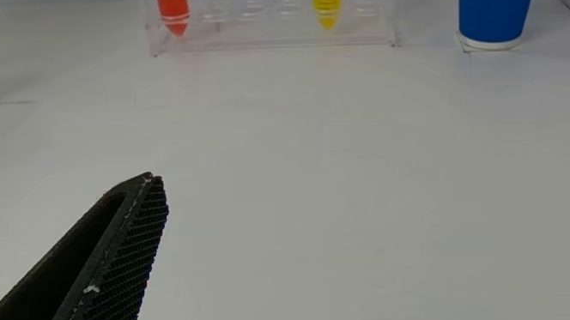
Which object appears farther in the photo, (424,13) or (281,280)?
(424,13)

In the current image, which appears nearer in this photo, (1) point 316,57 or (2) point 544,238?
(2) point 544,238

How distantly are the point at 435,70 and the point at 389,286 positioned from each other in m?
0.262

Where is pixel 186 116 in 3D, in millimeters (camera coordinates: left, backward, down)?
(76, -451, -33)

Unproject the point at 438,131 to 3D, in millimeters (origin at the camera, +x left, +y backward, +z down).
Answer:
(-112, -402, -20)

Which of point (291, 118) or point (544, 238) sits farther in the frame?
point (291, 118)

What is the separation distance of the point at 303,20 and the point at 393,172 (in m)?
0.241

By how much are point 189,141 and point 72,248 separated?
318 millimetres

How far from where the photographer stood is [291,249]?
31.1cm

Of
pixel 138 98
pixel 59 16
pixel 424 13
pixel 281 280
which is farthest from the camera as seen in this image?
pixel 59 16

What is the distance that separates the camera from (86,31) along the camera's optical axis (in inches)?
24.74

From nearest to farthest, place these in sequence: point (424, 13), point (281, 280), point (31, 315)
point (31, 315) → point (281, 280) → point (424, 13)

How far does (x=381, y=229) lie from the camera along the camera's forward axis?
318mm

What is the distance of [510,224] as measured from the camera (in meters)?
0.312

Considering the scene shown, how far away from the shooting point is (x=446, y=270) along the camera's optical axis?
0.286m

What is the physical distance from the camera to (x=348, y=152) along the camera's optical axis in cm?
38.9

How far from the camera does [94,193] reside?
0.374 m

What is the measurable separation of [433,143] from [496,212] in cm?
8.2

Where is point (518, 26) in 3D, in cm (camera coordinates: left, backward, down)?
(-21.3, -50.3, -12.2)

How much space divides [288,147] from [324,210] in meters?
0.078

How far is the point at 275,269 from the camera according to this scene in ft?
0.981

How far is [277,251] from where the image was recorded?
12.23 inches
